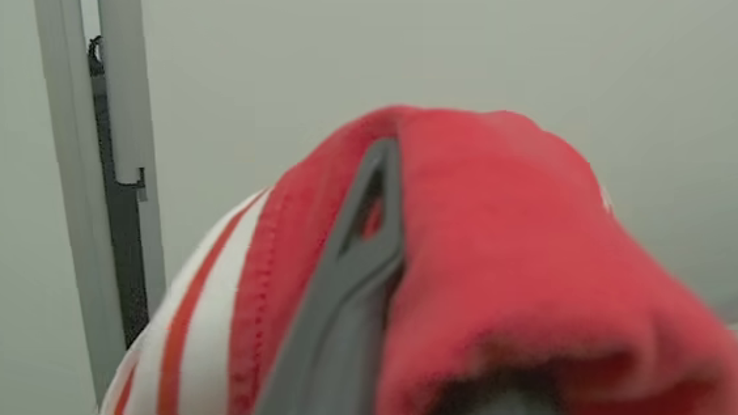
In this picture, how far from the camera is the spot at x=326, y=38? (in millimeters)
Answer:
600 millimeters
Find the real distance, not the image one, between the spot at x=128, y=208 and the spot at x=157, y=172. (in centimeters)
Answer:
4.3 centimeters
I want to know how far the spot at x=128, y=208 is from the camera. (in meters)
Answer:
0.600 meters
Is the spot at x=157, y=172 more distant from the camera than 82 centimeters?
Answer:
no
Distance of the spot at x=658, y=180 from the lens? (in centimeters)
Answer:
88.5 centimeters
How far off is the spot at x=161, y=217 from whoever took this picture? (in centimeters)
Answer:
61.4 centimeters
